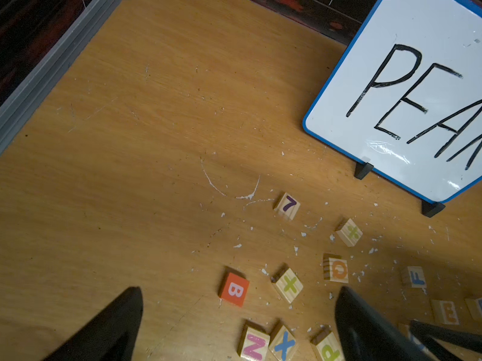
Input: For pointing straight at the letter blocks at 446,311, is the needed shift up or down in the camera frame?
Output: down
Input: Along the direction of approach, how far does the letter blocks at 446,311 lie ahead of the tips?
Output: 0.135 m
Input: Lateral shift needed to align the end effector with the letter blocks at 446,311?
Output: right: 0.341 m
